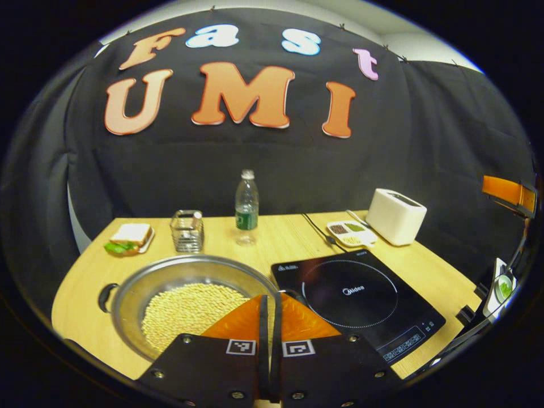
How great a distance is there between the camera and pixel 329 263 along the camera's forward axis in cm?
37.4

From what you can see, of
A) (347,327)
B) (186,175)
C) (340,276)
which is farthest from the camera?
(186,175)

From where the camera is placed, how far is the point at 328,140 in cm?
73.4

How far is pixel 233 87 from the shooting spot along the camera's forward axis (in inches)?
21.86

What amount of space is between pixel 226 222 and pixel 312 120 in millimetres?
585

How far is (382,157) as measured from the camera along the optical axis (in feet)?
2.689

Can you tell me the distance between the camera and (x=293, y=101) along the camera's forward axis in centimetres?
62.8

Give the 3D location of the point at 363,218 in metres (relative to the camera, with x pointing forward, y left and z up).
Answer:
(0.731, -0.407, -0.071)

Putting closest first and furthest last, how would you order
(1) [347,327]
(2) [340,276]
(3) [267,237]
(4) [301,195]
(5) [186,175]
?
(1) [347,327], (2) [340,276], (3) [267,237], (5) [186,175], (4) [301,195]

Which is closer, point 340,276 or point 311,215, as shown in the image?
point 340,276

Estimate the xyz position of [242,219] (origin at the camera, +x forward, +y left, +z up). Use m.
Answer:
(0.490, 0.080, -0.049)

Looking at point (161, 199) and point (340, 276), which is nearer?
point (340, 276)

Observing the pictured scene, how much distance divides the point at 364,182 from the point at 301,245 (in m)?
0.582

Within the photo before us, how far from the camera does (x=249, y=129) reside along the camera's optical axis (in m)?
0.653

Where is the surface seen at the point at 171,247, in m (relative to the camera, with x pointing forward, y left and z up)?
(0.459, 0.292, -0.144)

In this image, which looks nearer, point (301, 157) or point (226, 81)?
point (226, 81)

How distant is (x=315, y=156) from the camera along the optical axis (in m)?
0.756

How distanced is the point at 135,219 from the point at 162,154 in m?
0.318

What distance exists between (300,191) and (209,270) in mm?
595

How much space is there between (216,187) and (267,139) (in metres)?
0.305

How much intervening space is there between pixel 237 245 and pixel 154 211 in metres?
0.484

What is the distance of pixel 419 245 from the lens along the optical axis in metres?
0.522

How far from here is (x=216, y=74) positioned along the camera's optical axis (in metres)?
0.508
